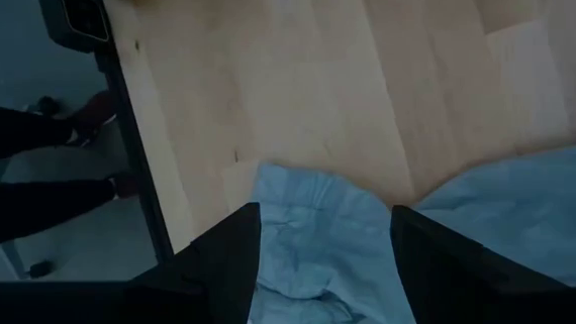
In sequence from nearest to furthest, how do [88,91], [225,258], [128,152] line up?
[225,258] → [128,152] → [88,91]

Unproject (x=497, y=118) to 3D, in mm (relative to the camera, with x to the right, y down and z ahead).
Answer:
(174, -36, 269)

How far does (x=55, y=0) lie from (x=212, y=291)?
0.343m

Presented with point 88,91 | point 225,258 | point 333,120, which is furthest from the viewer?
point 88,91

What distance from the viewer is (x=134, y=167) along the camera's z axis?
346 millimetres

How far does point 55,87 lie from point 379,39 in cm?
128.5

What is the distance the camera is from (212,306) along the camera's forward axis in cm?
6.5

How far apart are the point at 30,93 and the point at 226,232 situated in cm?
147.2

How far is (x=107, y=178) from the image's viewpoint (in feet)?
3.641

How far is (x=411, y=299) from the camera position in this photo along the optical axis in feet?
0.290

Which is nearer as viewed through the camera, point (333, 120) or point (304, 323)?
point (304, 323)

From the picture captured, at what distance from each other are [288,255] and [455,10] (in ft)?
0.806

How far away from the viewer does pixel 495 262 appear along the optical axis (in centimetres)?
6.5

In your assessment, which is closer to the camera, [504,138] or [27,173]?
[504,138]

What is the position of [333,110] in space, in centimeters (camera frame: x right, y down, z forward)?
(4.2, -4.7, 29.8)

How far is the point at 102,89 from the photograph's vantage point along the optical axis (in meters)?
1.140

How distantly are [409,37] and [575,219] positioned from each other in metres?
0.182

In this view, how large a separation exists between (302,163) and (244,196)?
6.7 centimetres

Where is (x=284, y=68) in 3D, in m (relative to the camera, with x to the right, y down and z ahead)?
(-0.003, -0.087, 0.306)

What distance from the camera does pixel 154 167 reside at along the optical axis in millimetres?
341

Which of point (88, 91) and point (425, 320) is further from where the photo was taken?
point (88, 91)

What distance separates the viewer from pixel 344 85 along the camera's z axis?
0.967ft

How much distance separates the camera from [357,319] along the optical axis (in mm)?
250
